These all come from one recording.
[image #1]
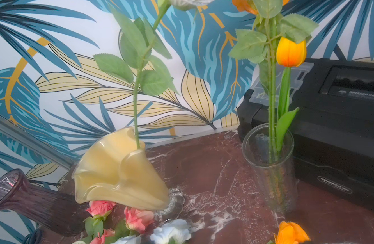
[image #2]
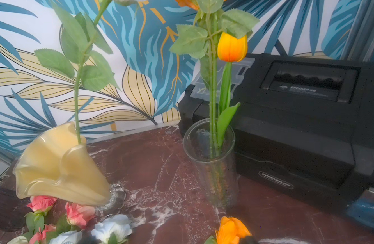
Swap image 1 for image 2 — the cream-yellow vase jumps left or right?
left
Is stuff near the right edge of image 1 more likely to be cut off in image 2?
no
